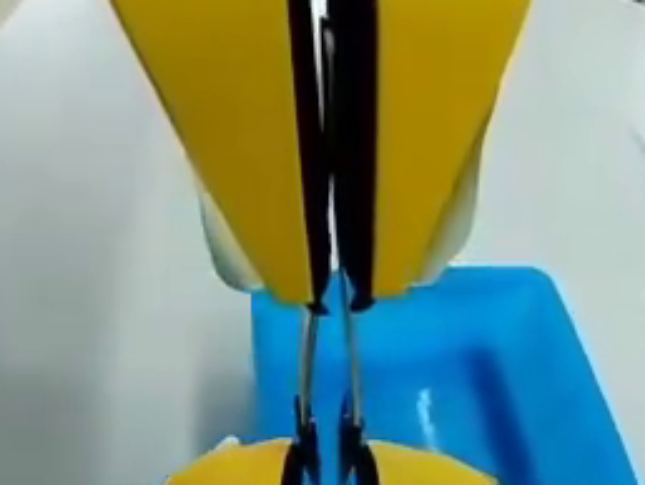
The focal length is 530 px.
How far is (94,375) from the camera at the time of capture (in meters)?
0.20

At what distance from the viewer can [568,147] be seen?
0.38 metres

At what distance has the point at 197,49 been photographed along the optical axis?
1.89 inches

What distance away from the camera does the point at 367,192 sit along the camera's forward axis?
5.4 cm

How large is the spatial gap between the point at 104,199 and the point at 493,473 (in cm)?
23.4

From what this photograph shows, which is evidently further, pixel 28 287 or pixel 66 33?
pixel 66 33

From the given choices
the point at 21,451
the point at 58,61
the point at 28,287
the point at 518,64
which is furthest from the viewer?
the point at 518,64

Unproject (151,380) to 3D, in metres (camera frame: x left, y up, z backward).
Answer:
(0.071, -0.058, -0.208)

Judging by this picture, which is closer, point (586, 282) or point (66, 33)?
point (586, 282)

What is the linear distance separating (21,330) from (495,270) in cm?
20.6

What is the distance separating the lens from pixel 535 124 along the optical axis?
15.38 inches

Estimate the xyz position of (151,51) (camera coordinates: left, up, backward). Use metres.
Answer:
(0.017, 0.018, -0.048)

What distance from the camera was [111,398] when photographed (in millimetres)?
198

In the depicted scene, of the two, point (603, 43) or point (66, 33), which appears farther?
point (603, 43)

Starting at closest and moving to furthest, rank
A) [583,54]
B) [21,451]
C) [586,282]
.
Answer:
1. [21,451]
2. [586,282]
3. [583,54]

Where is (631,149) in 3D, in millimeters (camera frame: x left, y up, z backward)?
(-263, 76, -393)

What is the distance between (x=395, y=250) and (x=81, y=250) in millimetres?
230

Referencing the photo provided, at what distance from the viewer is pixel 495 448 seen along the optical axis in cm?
20.4

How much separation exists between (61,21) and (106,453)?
386 mm

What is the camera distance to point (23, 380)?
194mm

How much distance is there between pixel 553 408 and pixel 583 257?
0.14 meters

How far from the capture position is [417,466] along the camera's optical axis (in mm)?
94

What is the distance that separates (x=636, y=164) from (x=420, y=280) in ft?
1.34
